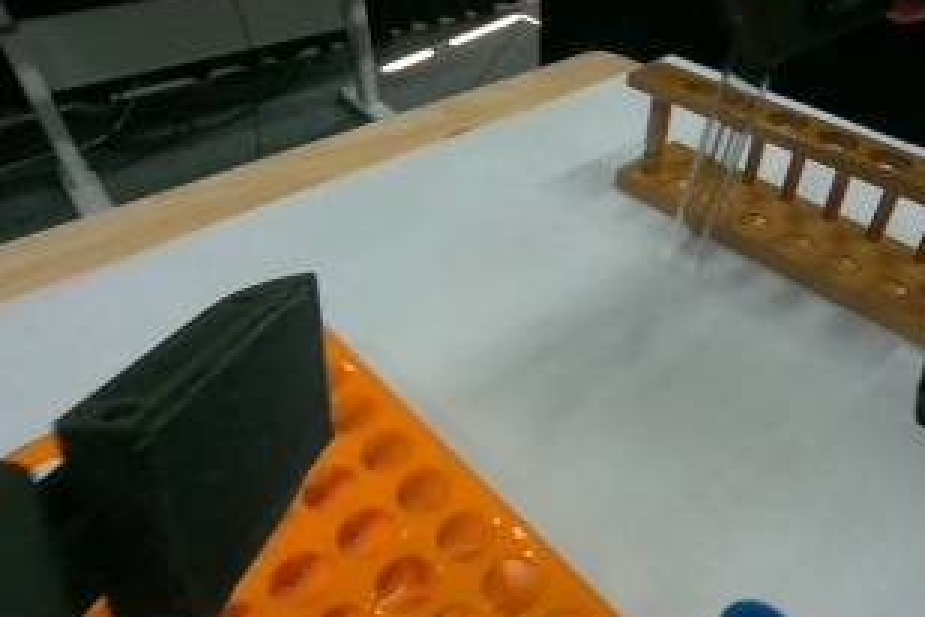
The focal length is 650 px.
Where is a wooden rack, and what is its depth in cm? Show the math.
Position in the image: (881, 277)
Edges: (847, 303), (906, 152)
Span in pixels = √((906 - 847)² + (303 - 152)²) = 162 px
Actual span ≈ 8.8 cm
Depth = focal length · actual span / span in pixels = 650 · 8.8 / 162 = 35.3 cm
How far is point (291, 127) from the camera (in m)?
1.839
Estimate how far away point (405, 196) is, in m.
0.448
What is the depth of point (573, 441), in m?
0.297
